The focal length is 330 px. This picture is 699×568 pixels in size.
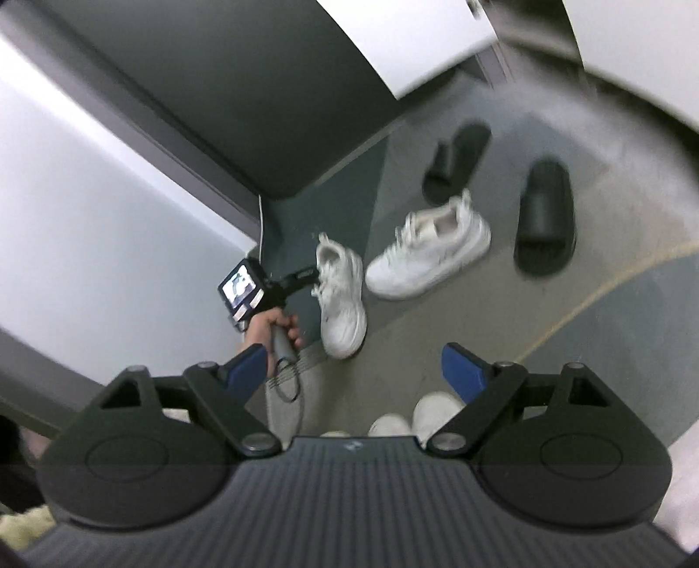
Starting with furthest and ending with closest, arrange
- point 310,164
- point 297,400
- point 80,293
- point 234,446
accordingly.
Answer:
point 310,164, point 297,400, point 80,293, point 234,446

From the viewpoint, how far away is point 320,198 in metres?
1.116

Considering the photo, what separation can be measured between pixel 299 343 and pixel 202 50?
93.6 cm

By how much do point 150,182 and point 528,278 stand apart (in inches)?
41.37

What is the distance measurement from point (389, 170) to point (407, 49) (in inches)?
14.74

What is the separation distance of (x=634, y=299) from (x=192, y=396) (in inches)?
23.23

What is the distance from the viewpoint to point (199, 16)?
68.0cm

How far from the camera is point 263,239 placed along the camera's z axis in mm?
1093

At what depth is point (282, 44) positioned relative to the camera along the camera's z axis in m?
0.813

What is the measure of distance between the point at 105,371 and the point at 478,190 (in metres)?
0.887

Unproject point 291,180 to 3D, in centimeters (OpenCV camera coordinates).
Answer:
(-23.5, -34.5, 117.6)

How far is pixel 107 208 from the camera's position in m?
0.667

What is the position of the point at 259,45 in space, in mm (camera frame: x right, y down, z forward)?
(-294, -703, 801)

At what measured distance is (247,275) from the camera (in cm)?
50.5

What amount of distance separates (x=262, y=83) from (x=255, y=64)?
2.81 inches

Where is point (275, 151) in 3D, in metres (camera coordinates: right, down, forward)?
(-0.278, -0.428, 1.081)

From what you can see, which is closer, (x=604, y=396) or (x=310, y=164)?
(x=604, y=396)

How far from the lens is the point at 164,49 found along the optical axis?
724 mm

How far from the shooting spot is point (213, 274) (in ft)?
3.041

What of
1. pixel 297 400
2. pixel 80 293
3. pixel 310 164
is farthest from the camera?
pixel 310 164

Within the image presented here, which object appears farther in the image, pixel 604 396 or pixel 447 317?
pixel 447 317

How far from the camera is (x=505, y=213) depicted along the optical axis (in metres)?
0.633
